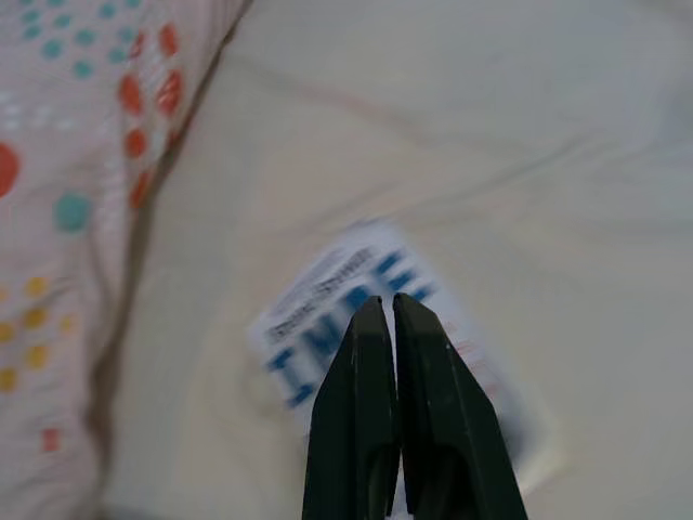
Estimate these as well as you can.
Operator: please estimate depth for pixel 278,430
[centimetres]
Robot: 31.1 centimetres
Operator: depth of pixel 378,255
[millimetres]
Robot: 299 millimetres
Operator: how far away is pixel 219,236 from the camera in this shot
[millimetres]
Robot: 384 millimetres
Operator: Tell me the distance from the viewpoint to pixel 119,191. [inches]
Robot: 13.6 inches
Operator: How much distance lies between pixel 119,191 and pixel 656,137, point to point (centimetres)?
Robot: 41.7 centimetres
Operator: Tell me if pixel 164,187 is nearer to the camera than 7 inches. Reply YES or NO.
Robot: NO
